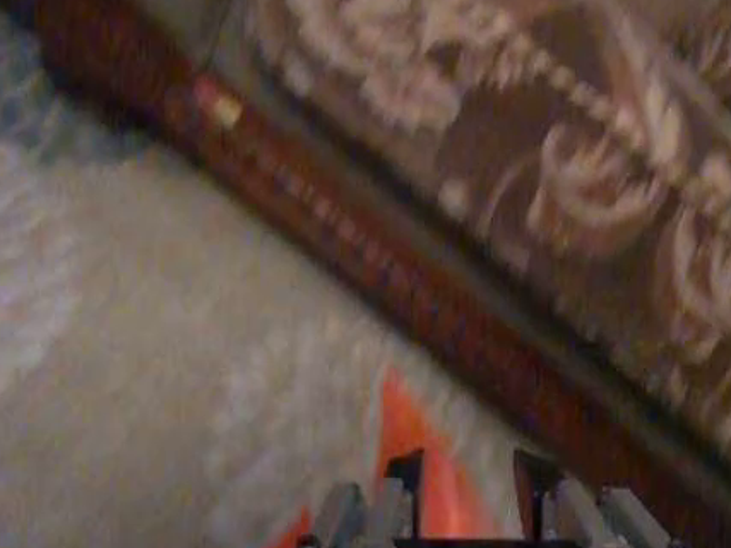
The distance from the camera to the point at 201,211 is 82.0cm.
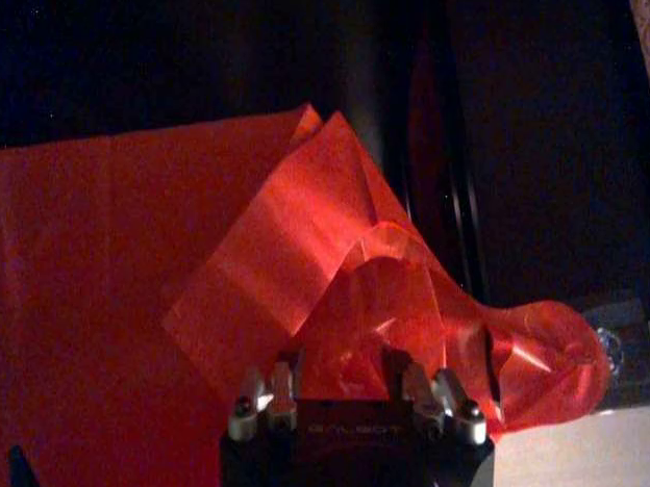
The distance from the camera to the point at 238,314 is 21.7cm.
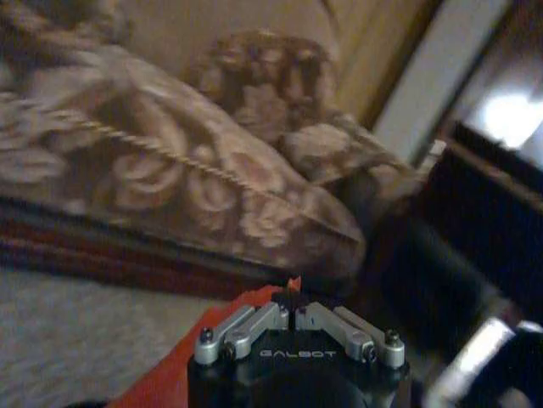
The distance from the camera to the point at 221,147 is 75.1cm.
